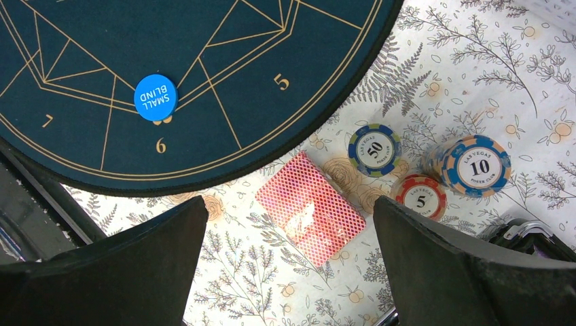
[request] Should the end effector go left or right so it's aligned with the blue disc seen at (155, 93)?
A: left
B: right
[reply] A
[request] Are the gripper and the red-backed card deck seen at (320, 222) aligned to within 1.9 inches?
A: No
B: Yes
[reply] A
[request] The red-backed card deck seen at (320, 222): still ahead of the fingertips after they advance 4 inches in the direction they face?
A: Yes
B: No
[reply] B
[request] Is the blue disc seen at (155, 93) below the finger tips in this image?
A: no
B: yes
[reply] A
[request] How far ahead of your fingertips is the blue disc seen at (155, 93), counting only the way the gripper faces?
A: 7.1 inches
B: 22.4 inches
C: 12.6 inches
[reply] A
